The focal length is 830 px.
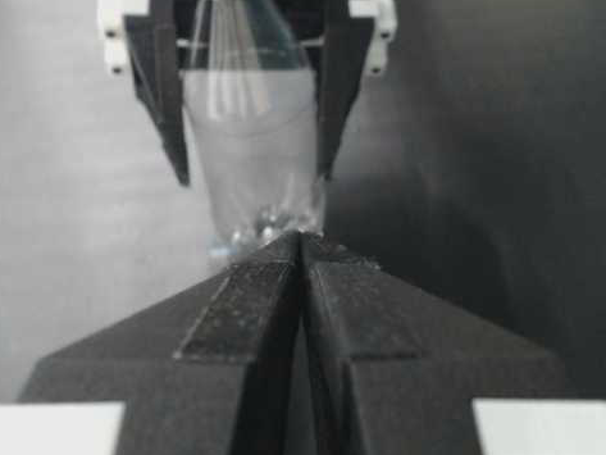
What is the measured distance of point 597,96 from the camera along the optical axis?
1.787 ft

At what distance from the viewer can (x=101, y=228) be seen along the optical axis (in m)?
0.508

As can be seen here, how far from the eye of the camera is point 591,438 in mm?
73

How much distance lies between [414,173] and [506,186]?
0.056 m

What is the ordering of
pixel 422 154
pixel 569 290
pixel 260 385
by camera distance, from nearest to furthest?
pixel 260 385
pixel 569 290
pixel 422 154

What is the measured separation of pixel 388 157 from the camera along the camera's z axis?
52.6 centimetres

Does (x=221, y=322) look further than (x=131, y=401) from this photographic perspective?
Yes

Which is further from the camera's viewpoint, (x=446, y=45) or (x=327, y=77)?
(x=446, y=45)

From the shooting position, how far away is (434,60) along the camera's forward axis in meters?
0.587

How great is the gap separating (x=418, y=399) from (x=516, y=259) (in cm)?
39.4

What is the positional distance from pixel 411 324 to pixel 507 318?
34.9cm

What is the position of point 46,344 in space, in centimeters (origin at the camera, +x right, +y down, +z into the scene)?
(-14.0, 6.4, 45.3)

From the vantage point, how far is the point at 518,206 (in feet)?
1.595

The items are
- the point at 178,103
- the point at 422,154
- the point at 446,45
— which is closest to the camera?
the point at 178,103

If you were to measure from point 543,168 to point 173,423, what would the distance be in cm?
45.8

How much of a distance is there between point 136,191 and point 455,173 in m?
0.200

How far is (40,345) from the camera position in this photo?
0.453 m

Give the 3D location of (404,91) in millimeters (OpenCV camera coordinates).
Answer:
(69, -92, 567)

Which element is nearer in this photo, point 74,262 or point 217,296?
point 217,296

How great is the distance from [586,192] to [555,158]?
3.3 centimetres

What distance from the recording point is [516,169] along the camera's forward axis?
0.507 m

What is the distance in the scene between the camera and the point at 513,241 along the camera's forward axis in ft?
1.540

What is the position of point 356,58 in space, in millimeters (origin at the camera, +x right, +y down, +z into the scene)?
(27, -83, 411)
